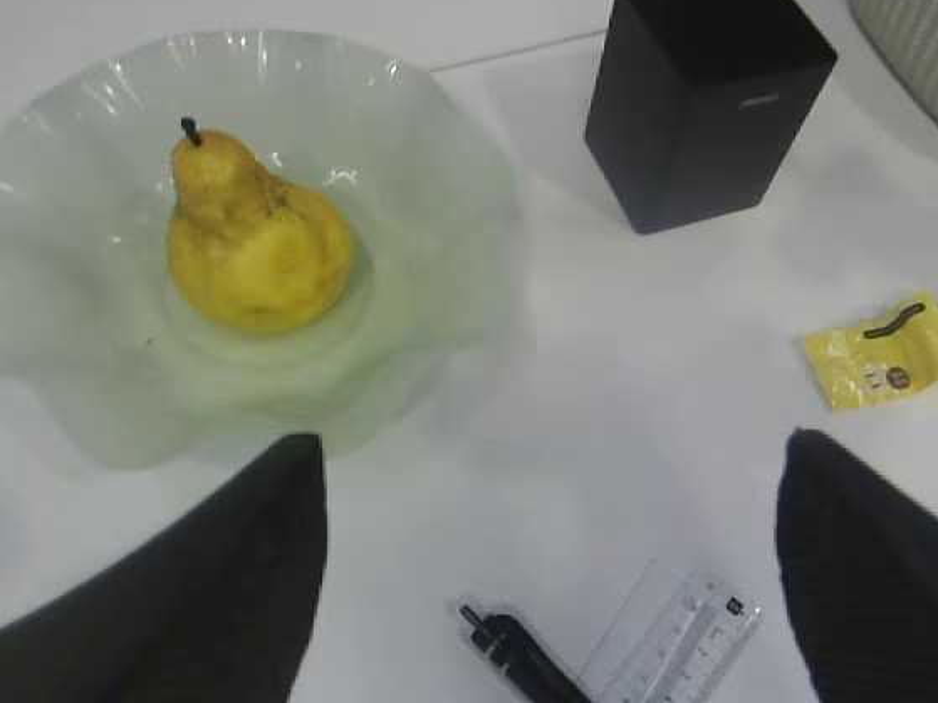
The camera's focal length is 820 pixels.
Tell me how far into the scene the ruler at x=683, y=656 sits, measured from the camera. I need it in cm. 29.7 cm.
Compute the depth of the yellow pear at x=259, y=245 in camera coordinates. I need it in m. 0.316 m.
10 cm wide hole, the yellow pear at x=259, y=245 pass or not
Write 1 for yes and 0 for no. 1
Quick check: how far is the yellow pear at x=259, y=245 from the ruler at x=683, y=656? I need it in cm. 21.7 cm.
